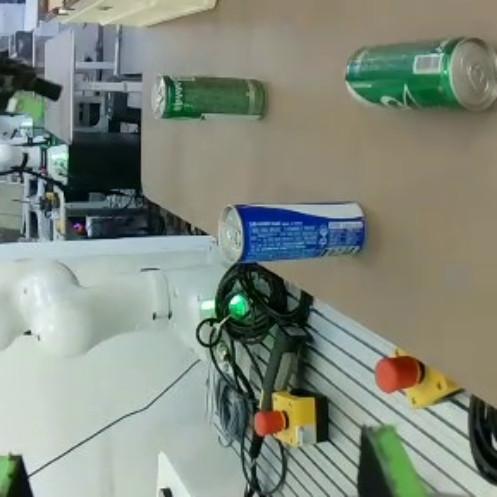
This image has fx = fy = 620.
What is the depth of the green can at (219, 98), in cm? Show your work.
Real span ~ 13.5 cm
Endpoints: (155, 98), (265, 98)
Apparent span = 265 - 155 = 110 px
Distance = focal length * real span / apparent span = 620 * 13.5 / 110 = 76.1 cm
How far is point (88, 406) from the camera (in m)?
1.98
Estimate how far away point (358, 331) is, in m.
0.83
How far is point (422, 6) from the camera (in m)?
0.47
